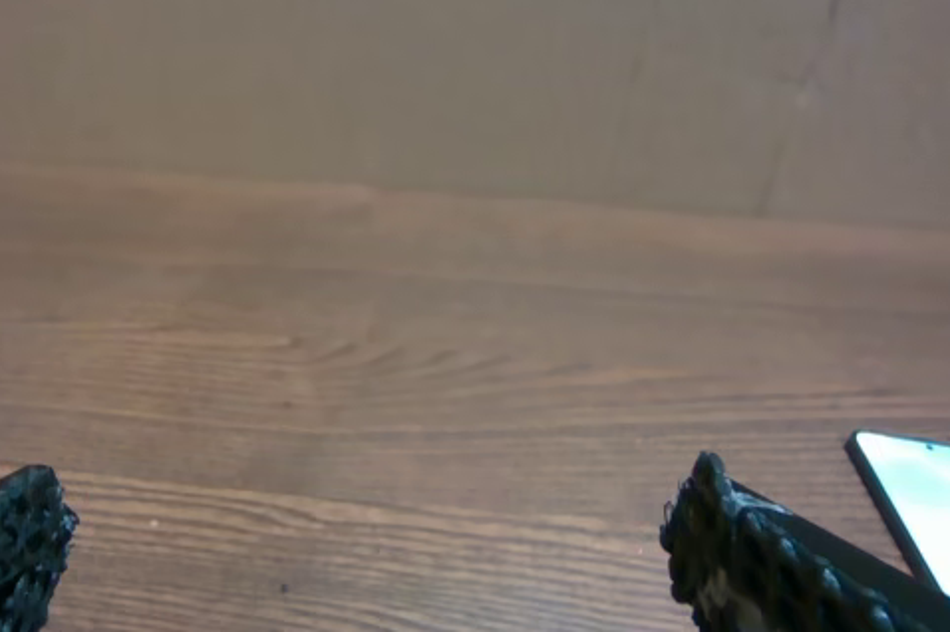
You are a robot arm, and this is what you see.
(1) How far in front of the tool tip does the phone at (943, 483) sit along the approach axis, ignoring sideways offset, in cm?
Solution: 16.6
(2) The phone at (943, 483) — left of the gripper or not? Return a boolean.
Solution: false
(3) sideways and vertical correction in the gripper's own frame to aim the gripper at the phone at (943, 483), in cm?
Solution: right 27.5, down 15.7
